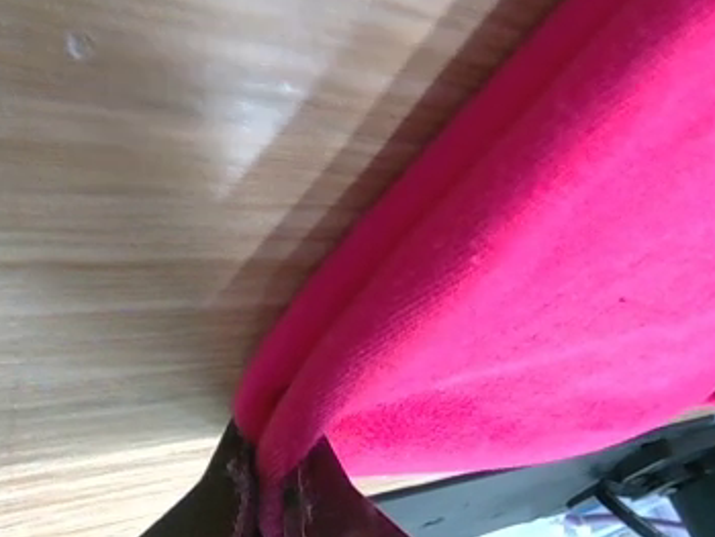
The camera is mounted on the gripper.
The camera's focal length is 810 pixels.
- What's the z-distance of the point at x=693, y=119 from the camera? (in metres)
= 0.096
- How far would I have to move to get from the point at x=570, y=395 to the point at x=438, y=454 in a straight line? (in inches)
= 1.3
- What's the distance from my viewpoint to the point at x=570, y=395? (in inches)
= 7.1
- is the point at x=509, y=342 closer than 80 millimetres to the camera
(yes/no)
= No
